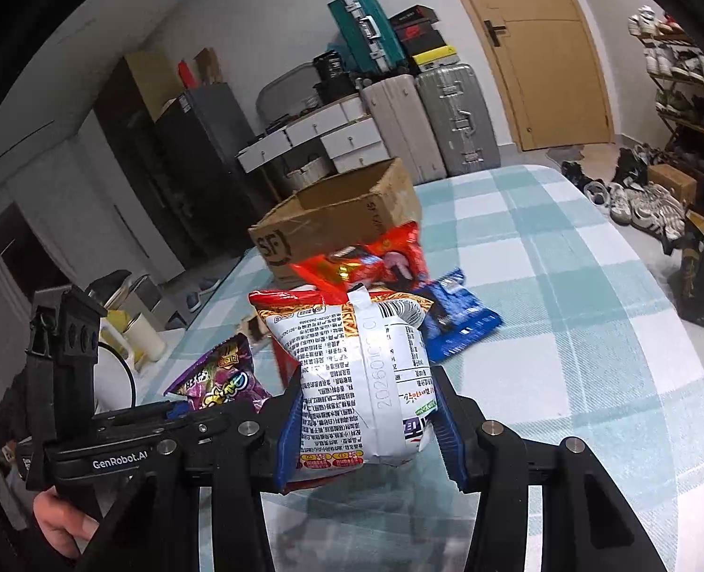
- How far would I have to move to get from the cardboard box seen at (337, 221) to pixel (480, 229) in a straight line? Give it in cm. A rough figure will do.
- The distance is about 21 cm.
- Nearer to camera: the cardboard box seen at (337, 221), or pixel (228, 253)?
- Should be the cardboard box seen at (337, 221).
- How far off is pixel (480, 229) from whoever took this picture? Give it in cm. A rough figure will do.
- About 38 cm.
